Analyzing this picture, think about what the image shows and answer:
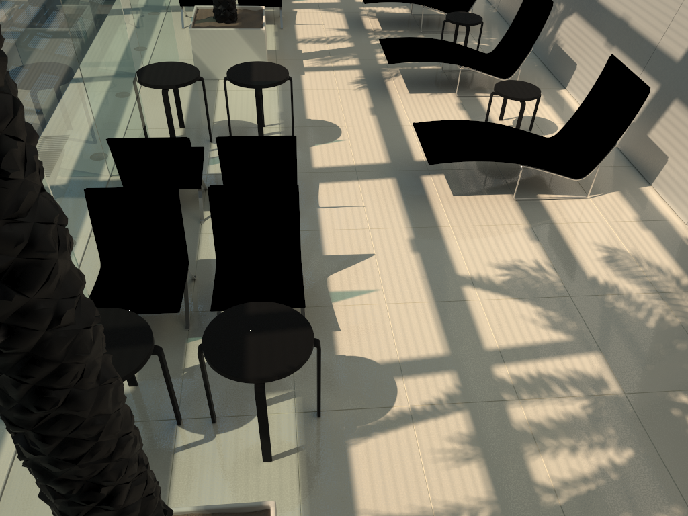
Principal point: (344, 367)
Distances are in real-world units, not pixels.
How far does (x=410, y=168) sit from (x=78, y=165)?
3.46 meters

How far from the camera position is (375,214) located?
5965 millimetres

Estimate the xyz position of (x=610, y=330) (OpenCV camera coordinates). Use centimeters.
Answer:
(221, -30, 487)

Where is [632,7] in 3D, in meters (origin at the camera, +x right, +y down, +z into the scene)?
(3.52, -4.39, 7.14)

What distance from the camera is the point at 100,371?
3.99 feet

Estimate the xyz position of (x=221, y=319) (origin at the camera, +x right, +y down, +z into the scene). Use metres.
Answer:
(-0.77, -0.30, 3.68)

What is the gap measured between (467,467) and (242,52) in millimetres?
6780

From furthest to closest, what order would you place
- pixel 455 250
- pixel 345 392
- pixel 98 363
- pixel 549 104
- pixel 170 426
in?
pixel 549 104 → pixel 455 250 → pixel 345 392 → pixel 170 426 → pixel 98 363

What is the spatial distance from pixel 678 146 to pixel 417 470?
4902mm

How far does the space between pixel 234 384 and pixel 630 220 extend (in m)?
4.46

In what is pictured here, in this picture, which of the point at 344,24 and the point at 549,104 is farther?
the point at 344,24

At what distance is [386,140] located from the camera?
710cm

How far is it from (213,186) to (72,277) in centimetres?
375

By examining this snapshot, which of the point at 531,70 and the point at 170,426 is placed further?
the point at 531,70

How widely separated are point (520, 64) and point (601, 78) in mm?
1895

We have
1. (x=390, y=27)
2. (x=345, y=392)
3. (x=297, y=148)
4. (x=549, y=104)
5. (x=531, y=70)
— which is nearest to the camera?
(x=345, y=392)

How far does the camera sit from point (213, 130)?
23.4 feet

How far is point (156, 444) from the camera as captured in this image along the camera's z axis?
3942mm

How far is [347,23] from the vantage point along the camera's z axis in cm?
1005

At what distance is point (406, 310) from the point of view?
16.3 ft

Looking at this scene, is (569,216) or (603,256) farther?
(569,216)

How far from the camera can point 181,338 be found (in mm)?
4646

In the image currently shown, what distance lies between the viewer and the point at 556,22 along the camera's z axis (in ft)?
28.8
